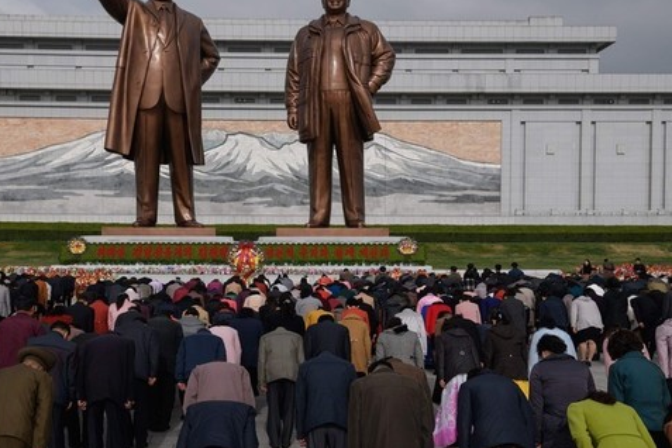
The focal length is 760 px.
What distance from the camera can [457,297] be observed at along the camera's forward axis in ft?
34.4

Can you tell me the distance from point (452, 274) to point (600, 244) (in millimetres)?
22627

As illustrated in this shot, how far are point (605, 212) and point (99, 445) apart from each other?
41.6 m

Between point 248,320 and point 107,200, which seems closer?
point 248,320

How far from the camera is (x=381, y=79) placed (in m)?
19.3

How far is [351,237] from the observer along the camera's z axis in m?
21.1

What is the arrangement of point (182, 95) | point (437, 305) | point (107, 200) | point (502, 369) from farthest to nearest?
point (107, 200) → point (182, 95) → point (437, 305) → point (502, 369)

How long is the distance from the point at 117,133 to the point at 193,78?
2272 millimetres

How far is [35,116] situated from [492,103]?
81.3 feet

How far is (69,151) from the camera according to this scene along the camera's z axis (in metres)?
39.5

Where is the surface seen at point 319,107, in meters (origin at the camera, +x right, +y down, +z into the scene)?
(-0.45, -2.90, 19.46)

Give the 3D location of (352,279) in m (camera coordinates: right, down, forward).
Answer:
(0.36, 1.25, 17.15)

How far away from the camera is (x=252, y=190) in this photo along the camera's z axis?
134ft

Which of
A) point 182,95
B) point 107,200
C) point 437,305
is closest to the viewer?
point 437,305

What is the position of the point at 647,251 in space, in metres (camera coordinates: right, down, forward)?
(13.42, 1.26, 34.57)

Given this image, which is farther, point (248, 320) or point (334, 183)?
point (334, 183)

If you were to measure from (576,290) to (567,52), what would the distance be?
40.3 m

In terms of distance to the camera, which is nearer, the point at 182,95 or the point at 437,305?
the point at 437,305

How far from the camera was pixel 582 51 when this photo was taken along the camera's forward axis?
164 feet

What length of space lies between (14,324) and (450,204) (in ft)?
119

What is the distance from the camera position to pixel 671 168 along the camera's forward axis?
1776 inches

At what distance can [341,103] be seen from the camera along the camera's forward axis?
19.4m

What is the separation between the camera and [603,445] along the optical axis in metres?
4.25
